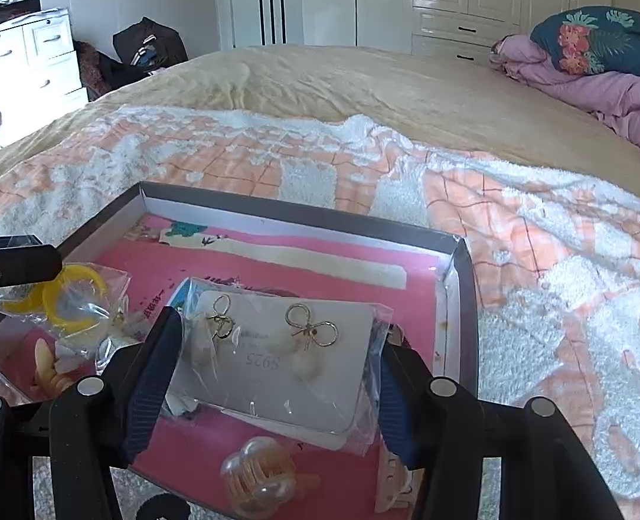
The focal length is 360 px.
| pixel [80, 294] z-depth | 15.4 cm |
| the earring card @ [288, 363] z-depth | 10.7 cm |
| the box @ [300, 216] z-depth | 30.1 cm |
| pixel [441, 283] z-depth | 28.5 cm |
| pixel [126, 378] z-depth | 7.3 cm |
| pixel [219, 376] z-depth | 10.9 cm |
